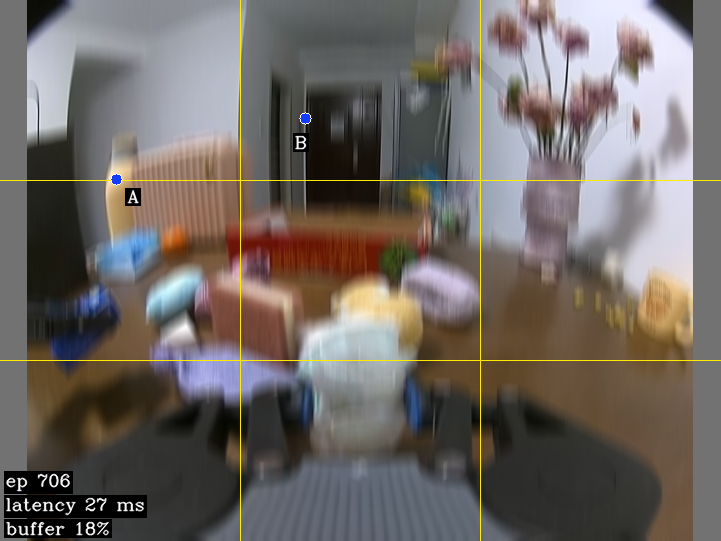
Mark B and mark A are 435 centimetres apart.
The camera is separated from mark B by 413 centimetres.
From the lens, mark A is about 57 centimetres away.
